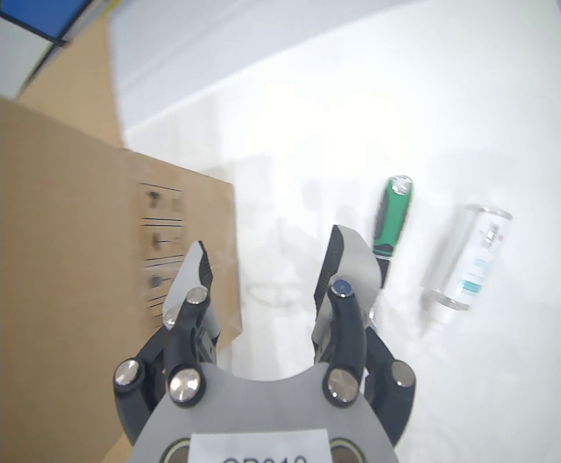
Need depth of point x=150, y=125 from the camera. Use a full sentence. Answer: Point x=150, y=125 appears at a camera distance of 39.6 centimetres.
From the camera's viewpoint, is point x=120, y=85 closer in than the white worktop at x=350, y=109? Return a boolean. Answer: false
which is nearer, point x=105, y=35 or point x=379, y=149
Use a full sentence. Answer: For point x=105, y=35 versus point x=379, y=149, closer to the camera is point x=105, y=35.
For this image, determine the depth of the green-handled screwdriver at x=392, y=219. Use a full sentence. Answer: The z-distance from the camera to the green-handled screwdriver at x=392, y=219 is 21.2 centimetres.
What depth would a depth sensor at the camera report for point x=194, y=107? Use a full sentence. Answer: In this image, the depth of point x=194, y=107 is roughly 35.1 centimetres.
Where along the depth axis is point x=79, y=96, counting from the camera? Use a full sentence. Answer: Seen from the camera, point x=79, y=96 lies at a depth of 18.4 centimetres.
